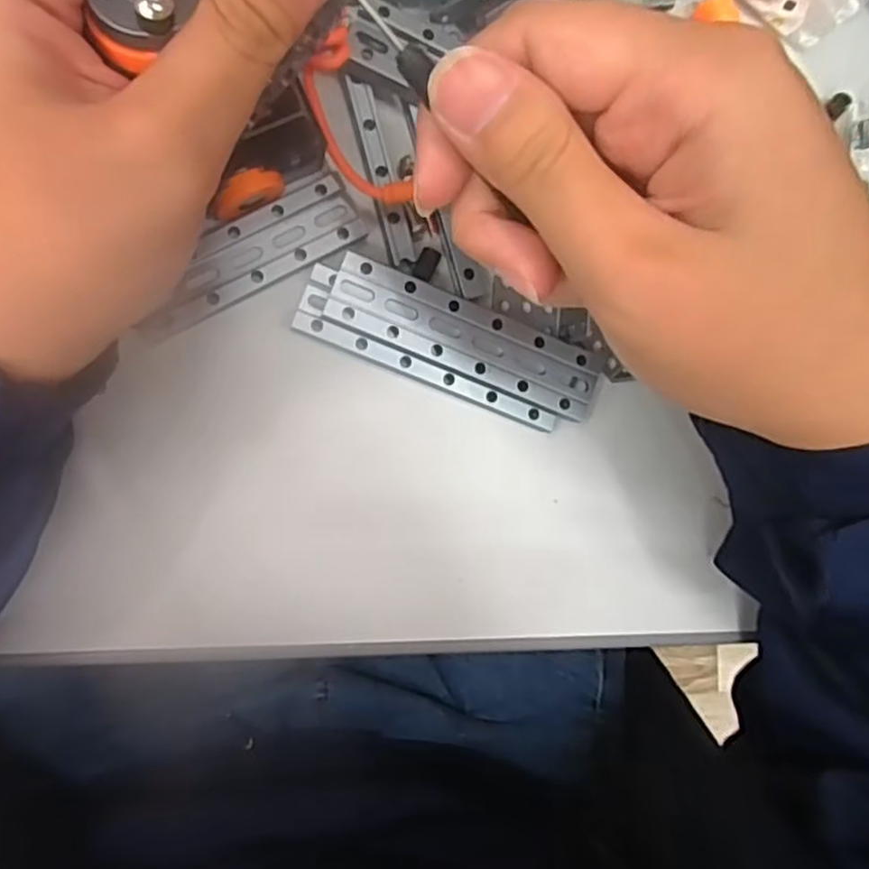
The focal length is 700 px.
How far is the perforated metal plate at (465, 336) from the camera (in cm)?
23.9
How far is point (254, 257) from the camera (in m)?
0.225
